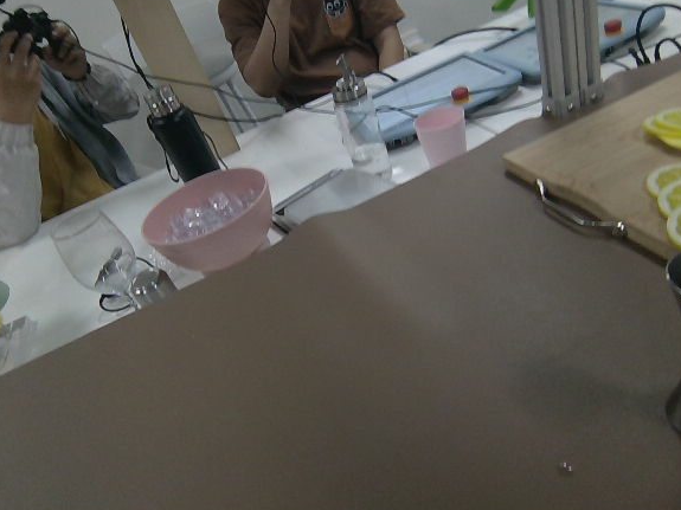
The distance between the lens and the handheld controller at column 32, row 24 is 96.0 centimetres.
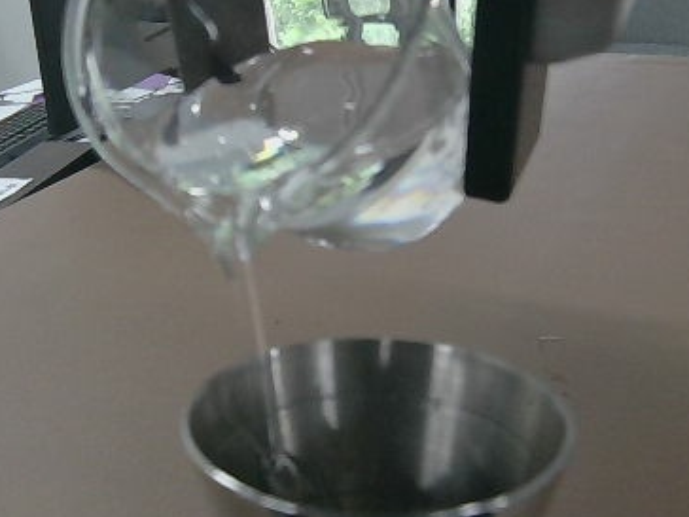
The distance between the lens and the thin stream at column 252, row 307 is 57.6 centimetres.
